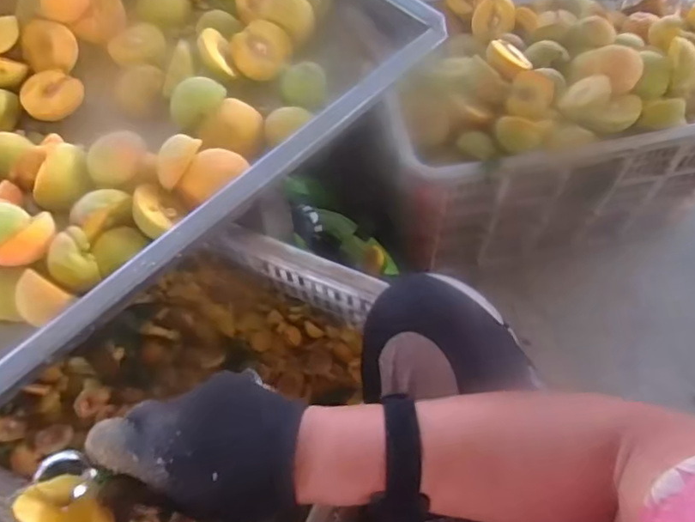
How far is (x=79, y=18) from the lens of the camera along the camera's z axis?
2.091ft

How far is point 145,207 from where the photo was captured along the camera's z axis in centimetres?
51.3

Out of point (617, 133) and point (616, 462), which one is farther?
point (617, 133)

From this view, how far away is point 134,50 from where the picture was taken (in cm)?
63.0

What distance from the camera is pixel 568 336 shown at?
2.912ft

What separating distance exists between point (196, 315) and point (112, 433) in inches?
14.86

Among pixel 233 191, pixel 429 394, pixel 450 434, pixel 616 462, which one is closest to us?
pixel 616 462

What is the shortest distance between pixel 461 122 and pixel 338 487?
0.51 meters

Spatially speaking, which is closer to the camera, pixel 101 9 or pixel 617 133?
pixel 101 9

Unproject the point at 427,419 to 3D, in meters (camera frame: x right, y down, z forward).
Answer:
(0.053, 0.102, 0.372)

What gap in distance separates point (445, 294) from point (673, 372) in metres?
0.60

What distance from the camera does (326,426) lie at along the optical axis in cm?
37.3

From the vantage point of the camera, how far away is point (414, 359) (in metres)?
0.45

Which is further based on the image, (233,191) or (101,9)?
(101,9)

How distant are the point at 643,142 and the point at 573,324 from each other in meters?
0.31

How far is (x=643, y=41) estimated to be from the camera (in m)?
0.79

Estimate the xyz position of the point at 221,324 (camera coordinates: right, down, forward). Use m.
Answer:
(-0.152, 0.077, 0.712)

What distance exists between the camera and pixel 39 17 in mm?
623

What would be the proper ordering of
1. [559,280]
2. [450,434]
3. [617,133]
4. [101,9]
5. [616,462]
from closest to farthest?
[616,462]
[450,434]
[101,9]
[617,133]
[559,280]

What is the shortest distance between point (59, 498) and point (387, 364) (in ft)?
0.78

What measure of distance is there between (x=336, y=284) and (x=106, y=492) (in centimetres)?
33.7

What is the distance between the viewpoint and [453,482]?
0.35m

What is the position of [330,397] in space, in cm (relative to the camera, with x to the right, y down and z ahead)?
(-1.9, 17.5, 74.8)
